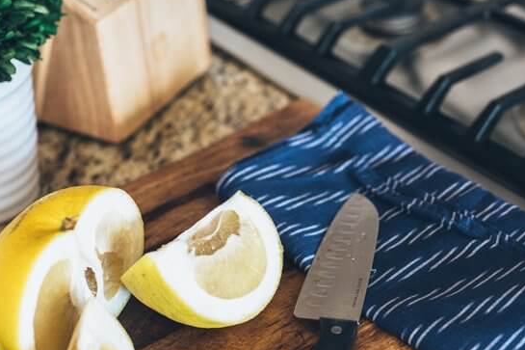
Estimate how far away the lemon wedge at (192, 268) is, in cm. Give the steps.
Opposite edges: (140, 302), (269, 215)
Actual span ≈ 10.9 cm
Span in the image = √((269 - 140)² + (302 - 215)²) = 156 px
Focal length ≈ 810 px
Depth = focal length × actual span / span in the image = 810 × 10.9 / 156 = 56.6 cm
